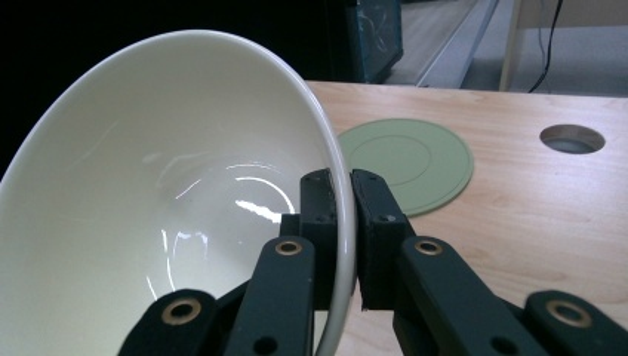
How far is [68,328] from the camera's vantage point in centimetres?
10.8

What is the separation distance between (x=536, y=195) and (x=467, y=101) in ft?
0.54

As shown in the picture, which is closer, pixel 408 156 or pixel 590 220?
pixel 590 220

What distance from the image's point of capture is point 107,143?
0.430 ft

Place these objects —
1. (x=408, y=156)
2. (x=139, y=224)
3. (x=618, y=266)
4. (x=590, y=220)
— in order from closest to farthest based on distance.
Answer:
(x=139, y=224), (x=618, y=266), (x=590, y=220), (x=408, y=156)

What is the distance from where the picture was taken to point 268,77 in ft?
0.32

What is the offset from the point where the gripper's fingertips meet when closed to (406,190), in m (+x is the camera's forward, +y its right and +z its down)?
(0.185, 0.077, 0.005)

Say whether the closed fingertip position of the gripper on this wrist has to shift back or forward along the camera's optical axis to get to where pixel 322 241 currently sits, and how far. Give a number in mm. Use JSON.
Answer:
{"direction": "back", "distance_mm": 41}

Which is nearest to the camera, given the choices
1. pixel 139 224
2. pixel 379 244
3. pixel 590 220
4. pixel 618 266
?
pixel 379 244

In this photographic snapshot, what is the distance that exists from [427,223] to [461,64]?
5.652 ft

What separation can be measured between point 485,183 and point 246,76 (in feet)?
0.85

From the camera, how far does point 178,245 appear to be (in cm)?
13.8

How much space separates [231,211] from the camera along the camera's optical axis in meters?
0.14

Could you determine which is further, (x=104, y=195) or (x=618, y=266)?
(x=618, y=266)

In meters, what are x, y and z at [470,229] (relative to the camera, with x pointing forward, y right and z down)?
(0.257, 0.125, 0.041)

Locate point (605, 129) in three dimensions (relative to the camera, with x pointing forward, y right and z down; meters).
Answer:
(0.305, 0.278, -0.046)

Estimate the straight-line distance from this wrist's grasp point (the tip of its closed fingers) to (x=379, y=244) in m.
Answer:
0.04

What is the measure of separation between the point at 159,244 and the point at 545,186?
29.6cm

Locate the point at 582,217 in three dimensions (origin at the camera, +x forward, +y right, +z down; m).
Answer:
(0.242, 0.204, 0.030)

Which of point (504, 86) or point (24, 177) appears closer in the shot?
point (24, 177)

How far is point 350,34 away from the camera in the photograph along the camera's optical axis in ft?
4.74

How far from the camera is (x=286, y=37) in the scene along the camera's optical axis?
1427mm

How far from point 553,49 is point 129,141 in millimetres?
1924

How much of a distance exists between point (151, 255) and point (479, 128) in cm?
33.9

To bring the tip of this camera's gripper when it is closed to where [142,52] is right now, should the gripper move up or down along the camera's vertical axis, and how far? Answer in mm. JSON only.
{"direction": "up", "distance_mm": 50}

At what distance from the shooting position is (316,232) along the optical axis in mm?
71

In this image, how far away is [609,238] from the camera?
0.23 metres
